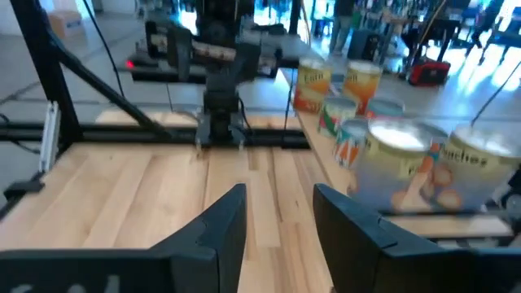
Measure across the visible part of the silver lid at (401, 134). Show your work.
Physical size ≈ 6.9 cm
Edge pixels: (369, 131), (432, 138)
Size in pixels = sqrt((432 - 369)^2 + (138 - 131)^2) = 63 px
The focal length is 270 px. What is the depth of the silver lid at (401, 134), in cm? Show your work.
Distance from the camera = focal length * physical size / size in pixels = 270 * 6.9 / 63 = 29.6 cm
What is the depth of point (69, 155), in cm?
60.3
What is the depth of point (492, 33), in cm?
366.9
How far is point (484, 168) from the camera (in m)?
0.286
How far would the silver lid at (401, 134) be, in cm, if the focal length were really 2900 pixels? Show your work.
Distance from the camera = focal length * physical size / size in pixels = 2900 * 6.9 / 63 = 317.6 cm
